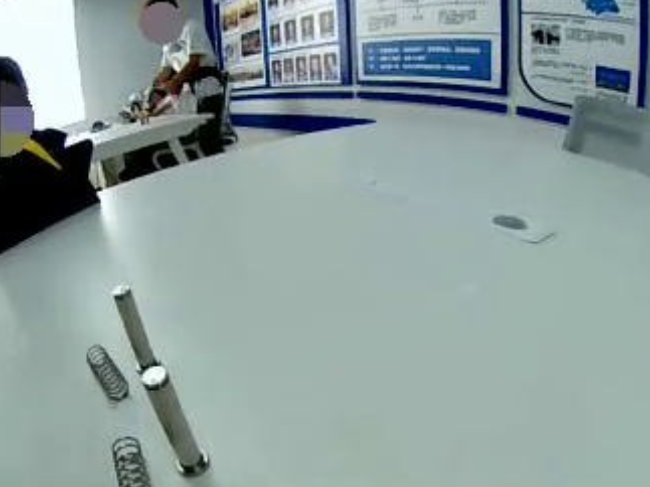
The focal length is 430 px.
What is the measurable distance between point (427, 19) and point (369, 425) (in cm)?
267.2

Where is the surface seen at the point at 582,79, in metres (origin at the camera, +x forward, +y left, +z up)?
(1.720, -1.228, 0.880)

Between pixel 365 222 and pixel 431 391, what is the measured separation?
26.1 cm

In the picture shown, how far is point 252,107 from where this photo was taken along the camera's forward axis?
4220mm

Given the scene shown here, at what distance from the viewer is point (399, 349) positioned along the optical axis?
0.252 metres

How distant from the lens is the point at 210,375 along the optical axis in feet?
0.795

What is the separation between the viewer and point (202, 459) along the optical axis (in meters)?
0.178

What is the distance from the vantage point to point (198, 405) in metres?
0.217

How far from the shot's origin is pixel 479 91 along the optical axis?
2.235m

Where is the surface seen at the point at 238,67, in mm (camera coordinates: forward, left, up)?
(4220, 923, 1910)

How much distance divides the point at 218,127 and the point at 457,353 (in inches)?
104.38

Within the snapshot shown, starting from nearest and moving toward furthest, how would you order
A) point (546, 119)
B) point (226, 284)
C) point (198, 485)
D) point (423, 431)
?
point (198, 485), point (423, 431), point (226, 284), point (546, 119)

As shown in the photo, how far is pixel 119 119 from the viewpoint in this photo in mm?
3400

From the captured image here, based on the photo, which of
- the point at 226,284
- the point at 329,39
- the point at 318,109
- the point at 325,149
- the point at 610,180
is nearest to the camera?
the point at 226,284

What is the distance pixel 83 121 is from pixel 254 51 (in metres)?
1.946

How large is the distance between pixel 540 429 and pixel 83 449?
24.6 centimetres

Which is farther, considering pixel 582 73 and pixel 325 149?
pixel 582 73

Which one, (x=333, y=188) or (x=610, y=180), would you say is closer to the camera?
(x=333, y=188)

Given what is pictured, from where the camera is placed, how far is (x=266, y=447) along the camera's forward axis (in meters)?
0.187

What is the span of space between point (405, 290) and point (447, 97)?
2.405 meters

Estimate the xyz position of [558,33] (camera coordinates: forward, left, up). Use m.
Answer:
(1.728, -1.122, 1.128)

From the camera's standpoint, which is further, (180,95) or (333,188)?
(180,95)

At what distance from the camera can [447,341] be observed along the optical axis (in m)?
0.255
